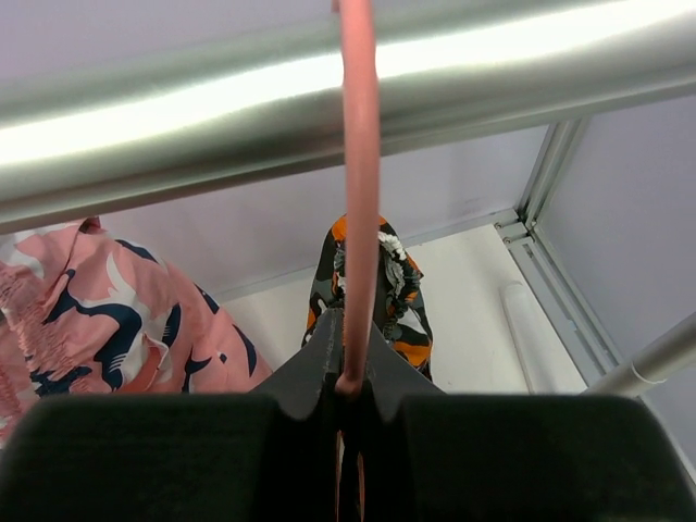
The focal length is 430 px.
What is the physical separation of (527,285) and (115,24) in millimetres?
559

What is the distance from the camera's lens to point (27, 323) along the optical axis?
0.714 ft

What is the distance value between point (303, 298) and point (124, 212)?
0.858ft

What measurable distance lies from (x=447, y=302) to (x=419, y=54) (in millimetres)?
549

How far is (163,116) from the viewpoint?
0.232ft

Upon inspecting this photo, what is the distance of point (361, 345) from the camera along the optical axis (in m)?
0.087

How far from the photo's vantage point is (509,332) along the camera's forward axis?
22.43 inches

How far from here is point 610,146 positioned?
1.621 ft

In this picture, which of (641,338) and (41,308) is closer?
(41,308)

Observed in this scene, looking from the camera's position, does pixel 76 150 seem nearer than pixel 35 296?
Yes

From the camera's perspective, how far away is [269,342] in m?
0.591

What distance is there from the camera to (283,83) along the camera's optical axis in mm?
71

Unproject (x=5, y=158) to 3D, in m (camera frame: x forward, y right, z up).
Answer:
(0.071, -0.058, 0.018)

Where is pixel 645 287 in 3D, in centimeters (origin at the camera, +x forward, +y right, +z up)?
(49.7, 34.6, -2.6)

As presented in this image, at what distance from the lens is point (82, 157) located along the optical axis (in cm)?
7.1

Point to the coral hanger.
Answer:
(358,163)

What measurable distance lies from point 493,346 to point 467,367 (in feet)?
0.152

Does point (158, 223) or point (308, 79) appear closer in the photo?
point (308, 79)
